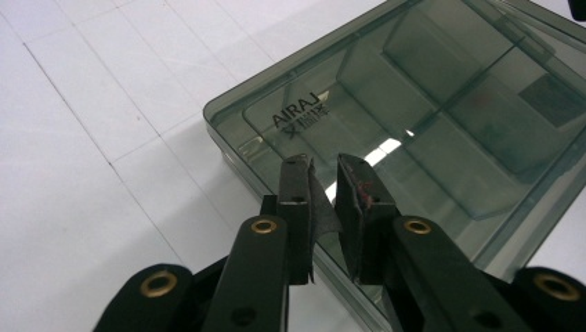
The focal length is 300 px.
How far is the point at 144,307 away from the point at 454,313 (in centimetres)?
5.2

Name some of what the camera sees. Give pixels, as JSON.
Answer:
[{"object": "lid", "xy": [427, 104]}]

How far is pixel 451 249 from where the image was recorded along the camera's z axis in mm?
63

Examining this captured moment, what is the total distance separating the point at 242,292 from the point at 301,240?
0.097 ft

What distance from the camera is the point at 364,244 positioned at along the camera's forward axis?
7.8 cm

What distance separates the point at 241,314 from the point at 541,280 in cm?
5.8

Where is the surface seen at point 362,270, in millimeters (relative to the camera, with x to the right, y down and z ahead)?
(19, 28, 80)

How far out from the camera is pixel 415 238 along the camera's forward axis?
0.066 m

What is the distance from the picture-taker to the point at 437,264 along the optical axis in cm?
5.8

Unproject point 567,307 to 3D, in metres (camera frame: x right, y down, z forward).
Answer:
(0.049, 0.025, 0.053)

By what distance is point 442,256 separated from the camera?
6.1cm

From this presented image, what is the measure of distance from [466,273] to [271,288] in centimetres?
3.7

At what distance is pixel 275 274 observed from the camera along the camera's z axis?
0.057m

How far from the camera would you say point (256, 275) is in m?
0.057

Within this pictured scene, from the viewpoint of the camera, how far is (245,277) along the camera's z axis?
56 millimetres
